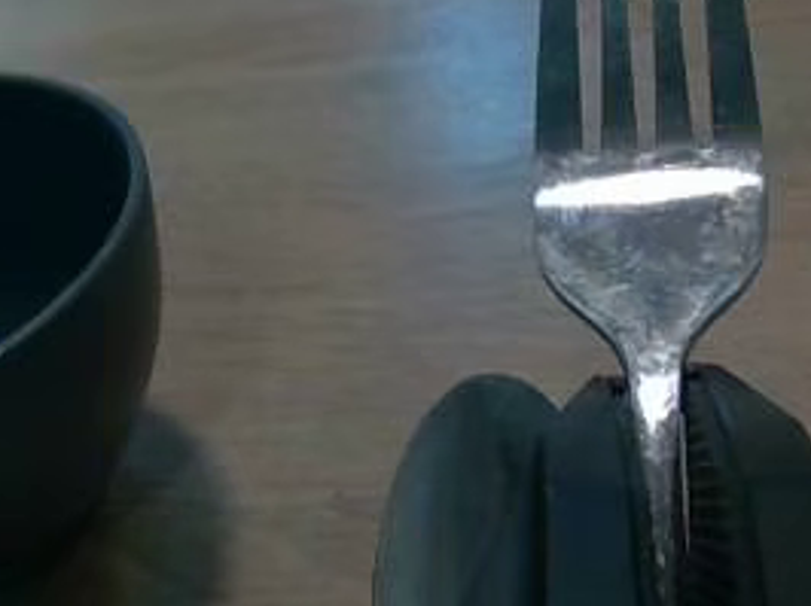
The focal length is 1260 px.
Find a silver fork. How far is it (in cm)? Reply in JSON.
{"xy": [650, 232], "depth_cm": 11.9}
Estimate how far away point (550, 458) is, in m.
0.09
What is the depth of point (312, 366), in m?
0.26
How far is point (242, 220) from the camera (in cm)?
30.1
